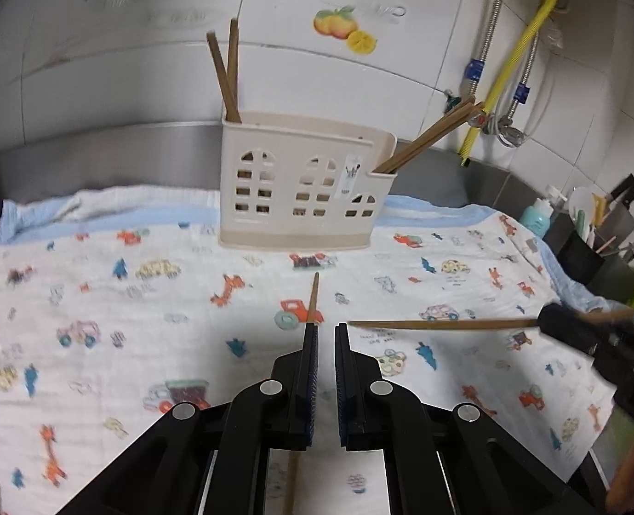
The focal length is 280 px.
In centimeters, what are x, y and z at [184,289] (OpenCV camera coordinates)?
(-13.0, 3.1, 25.5)

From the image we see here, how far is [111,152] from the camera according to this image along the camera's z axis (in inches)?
11.07

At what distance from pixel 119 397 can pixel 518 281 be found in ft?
1.80

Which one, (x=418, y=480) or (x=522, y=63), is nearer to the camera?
(x=418, y=480)

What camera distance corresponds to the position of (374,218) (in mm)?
342

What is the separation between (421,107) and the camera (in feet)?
1.36

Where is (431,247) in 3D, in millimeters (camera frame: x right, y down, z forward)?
(175, -16, 408)

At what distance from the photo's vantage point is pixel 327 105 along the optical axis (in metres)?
0.37

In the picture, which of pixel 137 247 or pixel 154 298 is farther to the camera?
pixel 137 247

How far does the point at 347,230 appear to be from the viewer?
1.114ft

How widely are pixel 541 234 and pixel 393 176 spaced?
41.1 cm

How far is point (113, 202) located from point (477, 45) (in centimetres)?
63.9

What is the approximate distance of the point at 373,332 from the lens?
0.26 m

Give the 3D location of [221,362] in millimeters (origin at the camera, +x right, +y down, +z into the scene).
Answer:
(-77, 84, 208)

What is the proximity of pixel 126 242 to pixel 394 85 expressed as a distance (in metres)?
0.44

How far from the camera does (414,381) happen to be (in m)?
0.23

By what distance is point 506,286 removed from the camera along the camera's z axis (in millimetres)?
370

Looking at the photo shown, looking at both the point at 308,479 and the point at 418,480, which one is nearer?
the point at 418,480

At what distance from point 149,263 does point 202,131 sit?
0.18 m

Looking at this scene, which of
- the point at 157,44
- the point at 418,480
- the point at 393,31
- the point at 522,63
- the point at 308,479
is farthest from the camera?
the point at 522,63

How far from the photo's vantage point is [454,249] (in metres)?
0.42

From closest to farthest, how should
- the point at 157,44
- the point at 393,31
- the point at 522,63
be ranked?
the point at 157,44
the point at 393,31
the point at 522,63

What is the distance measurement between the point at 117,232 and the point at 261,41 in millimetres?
302
